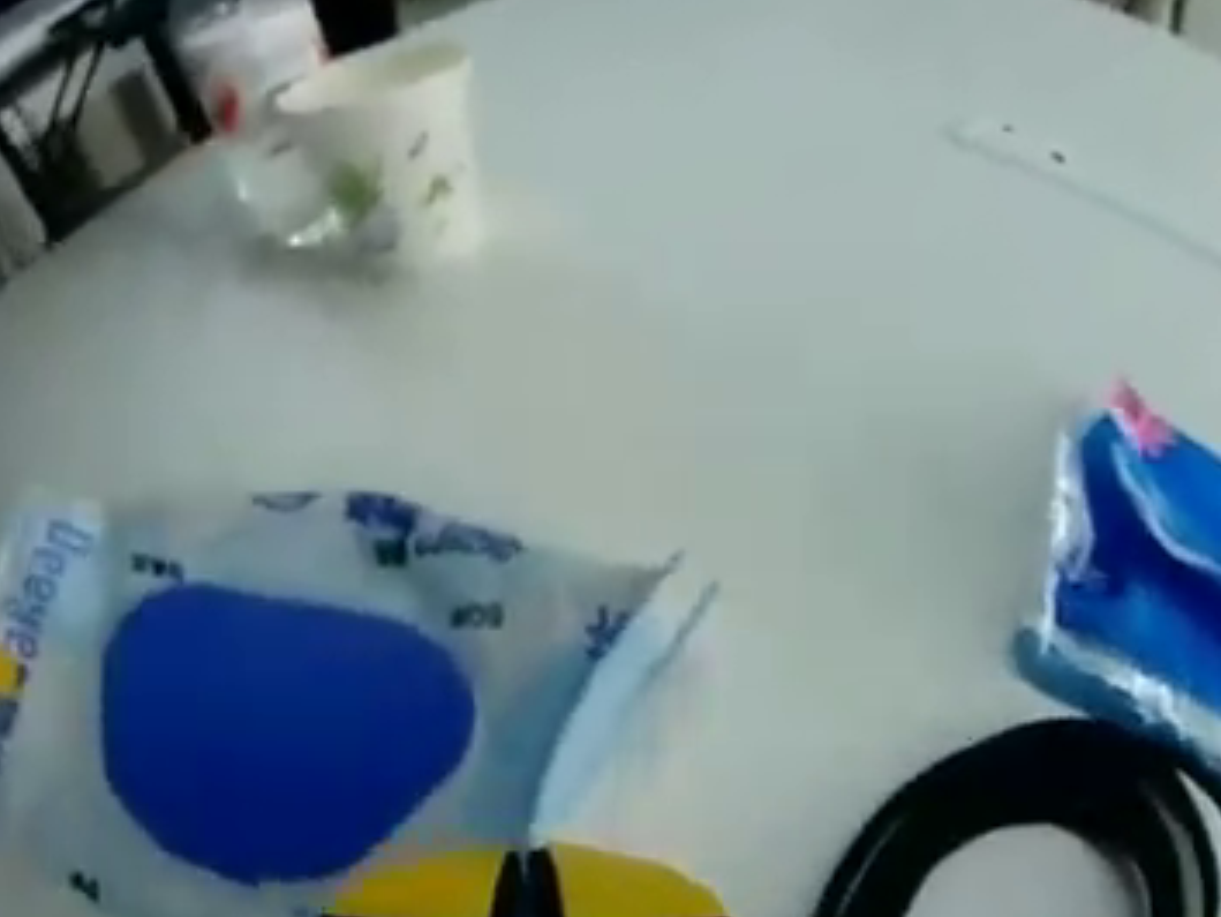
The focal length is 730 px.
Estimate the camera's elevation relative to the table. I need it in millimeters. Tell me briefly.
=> The camera is at 160 mm.
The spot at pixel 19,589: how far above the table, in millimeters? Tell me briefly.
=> Its height is 19 mm.
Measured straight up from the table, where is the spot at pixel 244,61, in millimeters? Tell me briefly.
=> It's 97 mm up.
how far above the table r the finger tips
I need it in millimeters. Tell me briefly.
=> The drop is 25 mm.
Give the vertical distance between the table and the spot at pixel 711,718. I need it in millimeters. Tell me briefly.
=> Its height is 0 mm.
